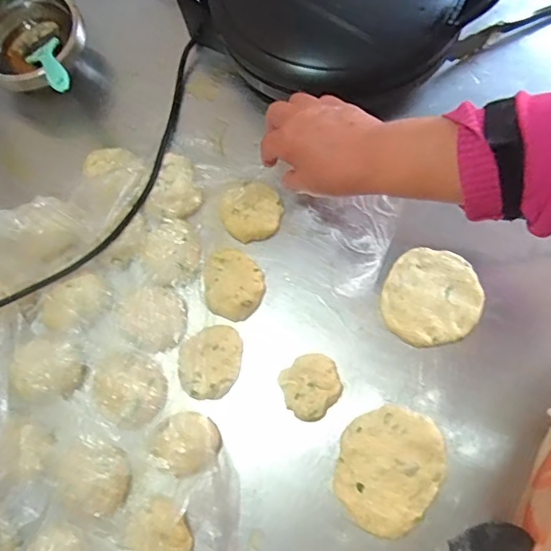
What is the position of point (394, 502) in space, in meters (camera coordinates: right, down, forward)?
(0.110, 0.211, 0.483)

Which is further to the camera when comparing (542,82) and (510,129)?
(542,82)

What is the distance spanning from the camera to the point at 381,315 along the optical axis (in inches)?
21.17

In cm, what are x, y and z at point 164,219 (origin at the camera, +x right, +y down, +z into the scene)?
(-11.9, -6.1, 56.2)

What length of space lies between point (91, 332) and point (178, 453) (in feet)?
0.486

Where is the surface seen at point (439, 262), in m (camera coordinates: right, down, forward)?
(0.169, -0.014, 0.536)

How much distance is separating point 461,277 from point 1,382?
1.523 ft

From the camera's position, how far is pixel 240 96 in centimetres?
61.3

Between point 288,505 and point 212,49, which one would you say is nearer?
point 288,505

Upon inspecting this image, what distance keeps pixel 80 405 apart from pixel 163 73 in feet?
1.285

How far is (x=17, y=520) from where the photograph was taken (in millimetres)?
485

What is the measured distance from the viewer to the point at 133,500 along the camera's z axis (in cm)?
48.3

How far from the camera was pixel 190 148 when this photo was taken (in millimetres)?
601

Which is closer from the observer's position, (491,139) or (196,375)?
(491,139)

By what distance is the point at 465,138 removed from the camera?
36.3 centimetres

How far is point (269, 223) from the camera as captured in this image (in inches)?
22.11

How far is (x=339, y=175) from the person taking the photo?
43.6cm

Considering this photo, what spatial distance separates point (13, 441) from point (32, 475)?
0.037m

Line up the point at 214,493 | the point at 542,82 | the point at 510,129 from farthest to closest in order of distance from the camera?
the point at 542,82 → the point at 214,493 → the point at 510,129

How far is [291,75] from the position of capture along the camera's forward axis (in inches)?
21.05

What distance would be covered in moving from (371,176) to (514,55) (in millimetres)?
317

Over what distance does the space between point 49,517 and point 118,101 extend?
46.8cm

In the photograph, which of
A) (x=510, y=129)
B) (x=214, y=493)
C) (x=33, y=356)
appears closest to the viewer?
(x=510, y=129)
